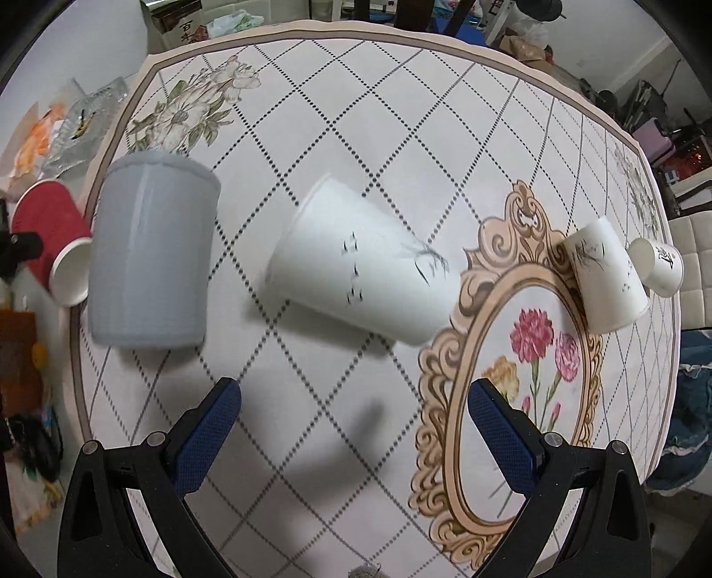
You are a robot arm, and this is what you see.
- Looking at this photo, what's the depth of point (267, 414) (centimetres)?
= 16.8
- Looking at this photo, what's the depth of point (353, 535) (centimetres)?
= 16.3
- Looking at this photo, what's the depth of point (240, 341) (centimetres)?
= 17.1
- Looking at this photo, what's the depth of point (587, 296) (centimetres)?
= 17.2
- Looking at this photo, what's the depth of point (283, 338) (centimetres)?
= 17.4
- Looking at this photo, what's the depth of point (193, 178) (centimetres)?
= 12.0
